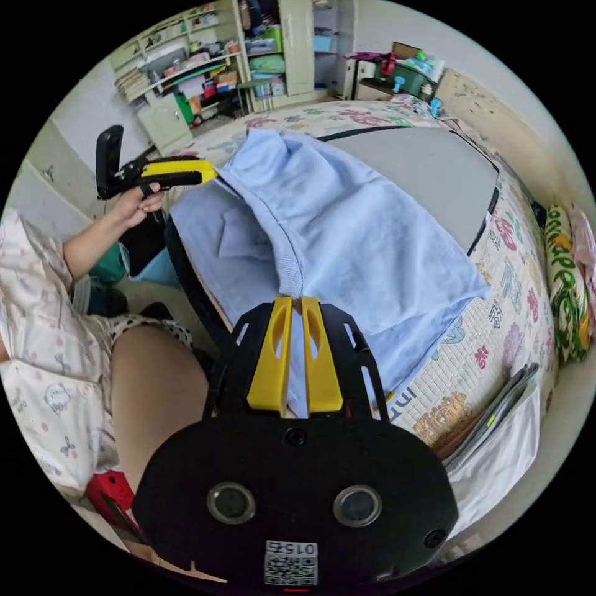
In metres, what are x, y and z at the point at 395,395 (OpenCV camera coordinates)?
(0.201, 0.178, 0.284)

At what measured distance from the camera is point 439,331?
0.305 metres

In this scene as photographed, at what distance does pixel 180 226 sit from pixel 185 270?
127 mm

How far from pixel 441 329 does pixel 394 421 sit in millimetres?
221

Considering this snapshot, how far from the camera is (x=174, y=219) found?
0.394m

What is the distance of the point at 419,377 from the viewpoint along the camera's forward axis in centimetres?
29.9

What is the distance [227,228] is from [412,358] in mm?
475

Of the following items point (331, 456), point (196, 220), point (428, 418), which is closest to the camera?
point (331, 456)

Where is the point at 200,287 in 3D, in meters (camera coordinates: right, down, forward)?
(-0.219, -0.040, 0.380)

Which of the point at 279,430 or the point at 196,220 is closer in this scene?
the point at 279,430

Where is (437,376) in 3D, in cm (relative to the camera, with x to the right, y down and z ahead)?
(32.3, 16.2, 29.6)

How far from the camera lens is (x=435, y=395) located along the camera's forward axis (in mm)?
286

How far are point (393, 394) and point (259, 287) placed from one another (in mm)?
332

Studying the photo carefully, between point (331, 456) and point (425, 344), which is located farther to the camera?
point (425, 344)

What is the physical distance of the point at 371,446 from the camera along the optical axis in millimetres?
41

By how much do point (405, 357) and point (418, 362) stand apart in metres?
0.035

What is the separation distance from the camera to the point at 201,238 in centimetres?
36.6

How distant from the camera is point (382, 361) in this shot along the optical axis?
296 mm

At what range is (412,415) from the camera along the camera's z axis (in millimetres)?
280

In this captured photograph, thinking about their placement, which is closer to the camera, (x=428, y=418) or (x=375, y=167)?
(x=428, y=418)

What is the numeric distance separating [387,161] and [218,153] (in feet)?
2.058

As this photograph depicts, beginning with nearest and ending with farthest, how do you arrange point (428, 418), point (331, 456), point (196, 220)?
point (331, 456) → point (428, 418) → point (196, 220)

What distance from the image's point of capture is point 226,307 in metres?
0.332
